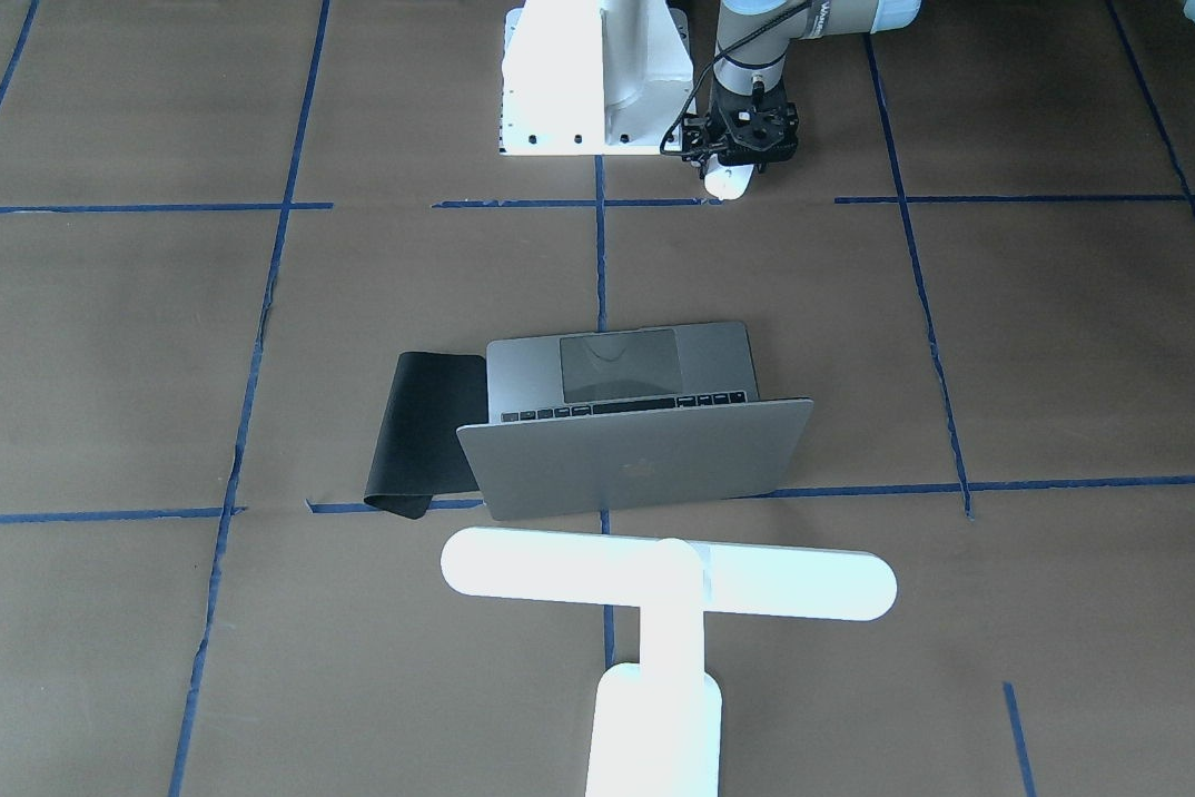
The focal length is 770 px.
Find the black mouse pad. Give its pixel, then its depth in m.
(420, 455), 0.839 m
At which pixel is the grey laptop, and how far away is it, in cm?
(581, 425), 65.1 cm
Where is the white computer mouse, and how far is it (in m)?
(729, 183), 0.995 m
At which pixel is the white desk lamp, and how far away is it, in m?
(655, 730), 0.423 m
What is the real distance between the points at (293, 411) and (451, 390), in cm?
17.5
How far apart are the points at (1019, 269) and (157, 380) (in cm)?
104.5
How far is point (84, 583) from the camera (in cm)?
77.7
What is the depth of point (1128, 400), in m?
0.918
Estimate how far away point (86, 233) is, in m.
0.942
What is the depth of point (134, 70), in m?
1.060
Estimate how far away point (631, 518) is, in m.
0.825
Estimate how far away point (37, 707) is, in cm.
72.9
